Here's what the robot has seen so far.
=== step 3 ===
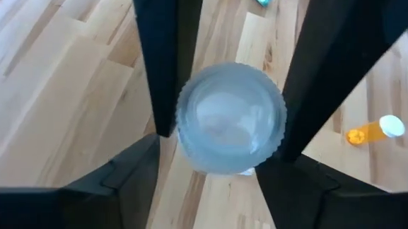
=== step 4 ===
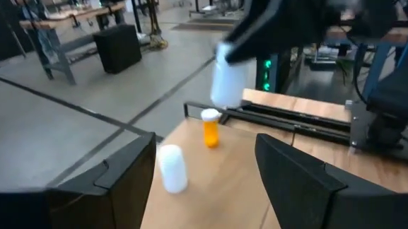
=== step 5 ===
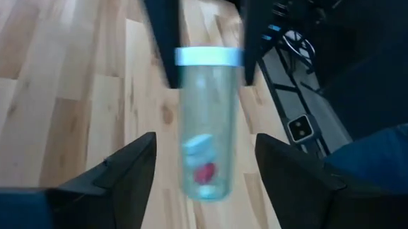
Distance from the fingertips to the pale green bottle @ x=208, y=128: 1.8 centimetres.
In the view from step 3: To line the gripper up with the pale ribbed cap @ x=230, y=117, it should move 0.3 centimetres right and 2.6 centimetres up.
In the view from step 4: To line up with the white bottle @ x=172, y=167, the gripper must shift left.
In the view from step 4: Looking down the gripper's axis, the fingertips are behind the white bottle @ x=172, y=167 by 14.8 centimetres.
